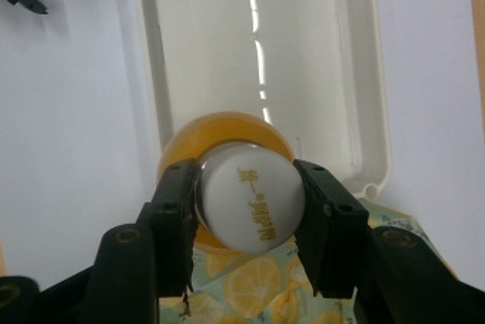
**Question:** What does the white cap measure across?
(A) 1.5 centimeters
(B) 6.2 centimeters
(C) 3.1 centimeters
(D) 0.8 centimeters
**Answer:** (C) 3.1 centimeters

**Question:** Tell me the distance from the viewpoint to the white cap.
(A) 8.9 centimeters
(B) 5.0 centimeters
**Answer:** (A) 8.9 centimeters

